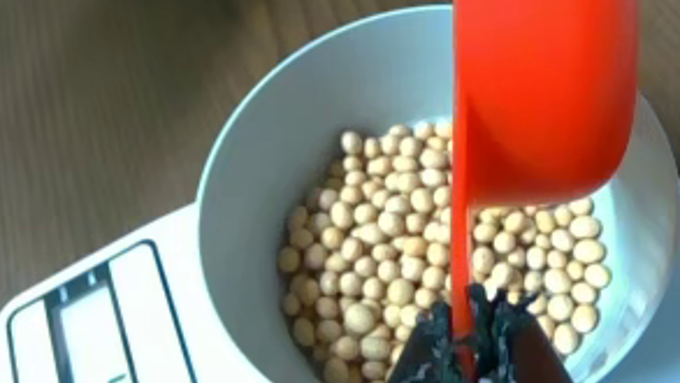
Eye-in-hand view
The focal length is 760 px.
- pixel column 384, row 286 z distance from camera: 21.7 cm
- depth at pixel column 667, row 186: 17.1 cm
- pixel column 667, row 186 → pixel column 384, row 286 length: 8.4 cm
